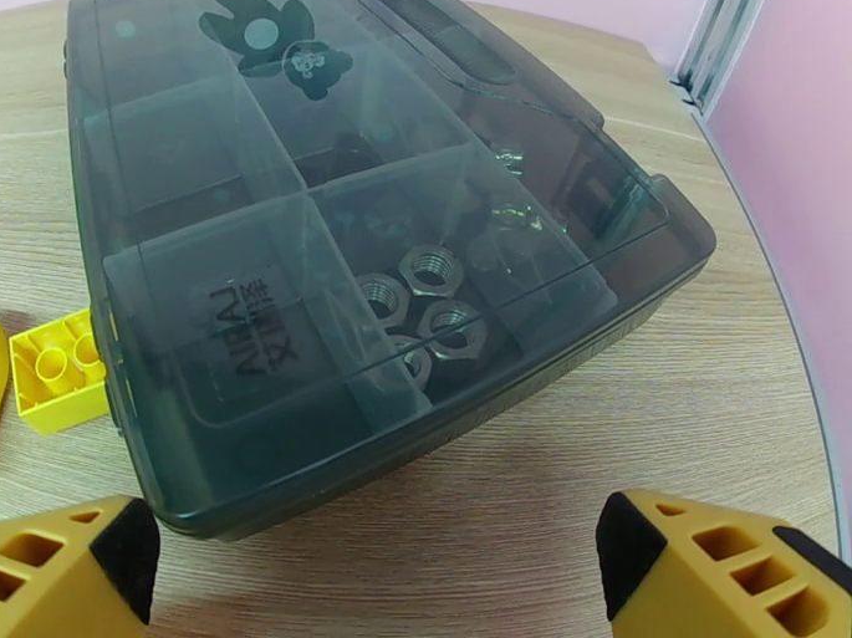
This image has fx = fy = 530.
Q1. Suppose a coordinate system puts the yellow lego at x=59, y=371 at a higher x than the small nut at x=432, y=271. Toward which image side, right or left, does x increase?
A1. Left.

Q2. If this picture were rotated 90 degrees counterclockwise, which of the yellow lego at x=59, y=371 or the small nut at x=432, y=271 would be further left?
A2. The small nut.

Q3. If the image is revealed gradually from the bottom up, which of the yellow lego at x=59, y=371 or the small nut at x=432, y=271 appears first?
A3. The yellow lego.

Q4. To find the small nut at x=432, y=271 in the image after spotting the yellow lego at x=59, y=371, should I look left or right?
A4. Right.

